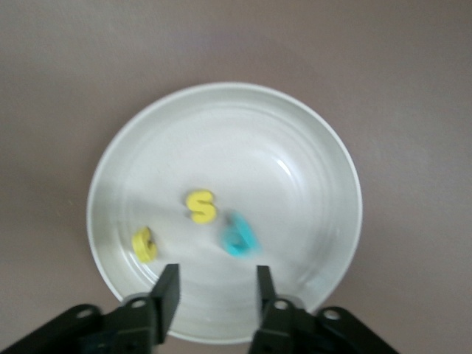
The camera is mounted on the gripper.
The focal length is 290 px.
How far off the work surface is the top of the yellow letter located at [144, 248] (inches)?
0.6 inches
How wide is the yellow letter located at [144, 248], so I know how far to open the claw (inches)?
0.6 inches
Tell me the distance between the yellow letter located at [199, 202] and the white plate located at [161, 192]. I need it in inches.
1.1 inches
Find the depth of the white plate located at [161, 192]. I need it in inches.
8.4 inches
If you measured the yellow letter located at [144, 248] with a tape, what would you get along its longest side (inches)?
0.9 inches
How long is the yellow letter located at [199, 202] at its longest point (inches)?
1.0 inches
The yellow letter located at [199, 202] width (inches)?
0.7 inches
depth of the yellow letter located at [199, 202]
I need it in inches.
8.5 inches
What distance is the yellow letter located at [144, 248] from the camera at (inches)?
8.4 inches
